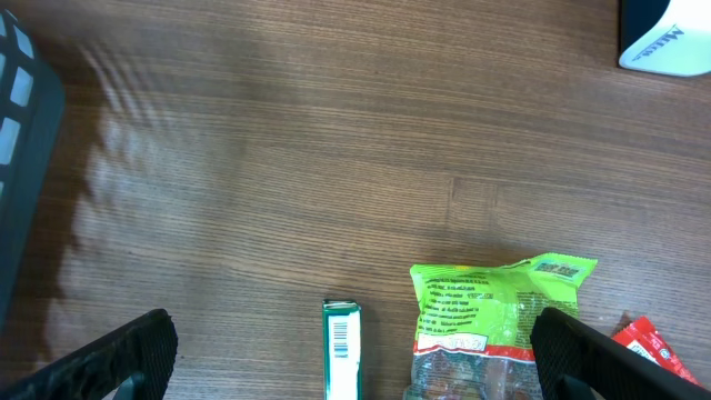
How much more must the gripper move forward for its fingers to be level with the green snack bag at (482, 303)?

The green snack bag at (482, 303): 4.5 in.

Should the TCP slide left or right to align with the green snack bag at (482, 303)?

My answer: right.

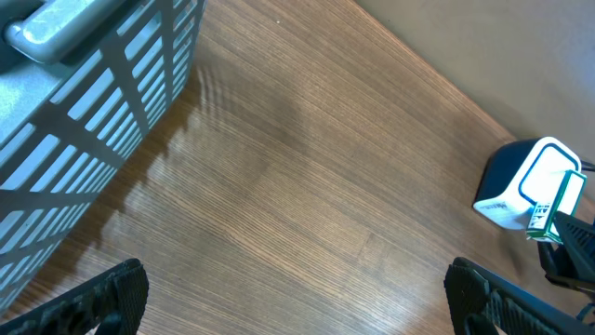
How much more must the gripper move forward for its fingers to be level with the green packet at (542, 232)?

The green packet: 9.1 in.

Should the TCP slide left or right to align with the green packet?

My answer: right.

